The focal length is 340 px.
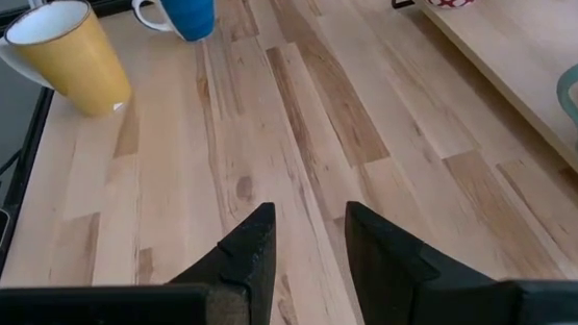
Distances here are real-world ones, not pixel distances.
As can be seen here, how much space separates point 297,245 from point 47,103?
16.65 inches

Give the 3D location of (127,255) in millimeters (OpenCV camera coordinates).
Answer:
(-154, 89, 318)

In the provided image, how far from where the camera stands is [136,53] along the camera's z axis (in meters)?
0.518

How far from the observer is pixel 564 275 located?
10.45 inches

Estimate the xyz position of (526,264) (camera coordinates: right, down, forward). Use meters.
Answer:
(0.190, 0.081, 0.274)

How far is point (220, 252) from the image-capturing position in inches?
2.79

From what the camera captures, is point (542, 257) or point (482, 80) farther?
point (482, 80)

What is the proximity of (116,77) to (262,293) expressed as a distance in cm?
43.8

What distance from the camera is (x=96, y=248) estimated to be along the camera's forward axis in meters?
0.326

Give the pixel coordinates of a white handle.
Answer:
(150, 10)

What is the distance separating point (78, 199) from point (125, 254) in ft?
0.327

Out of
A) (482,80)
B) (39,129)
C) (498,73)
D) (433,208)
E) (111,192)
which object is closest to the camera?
(433,208)

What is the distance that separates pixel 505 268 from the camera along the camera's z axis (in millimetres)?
273

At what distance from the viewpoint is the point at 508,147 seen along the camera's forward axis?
1.114 feet

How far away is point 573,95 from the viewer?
31.1 cm

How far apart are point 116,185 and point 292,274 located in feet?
0.728

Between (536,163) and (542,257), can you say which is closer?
(542,257)

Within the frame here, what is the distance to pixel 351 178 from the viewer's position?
13.39 inches
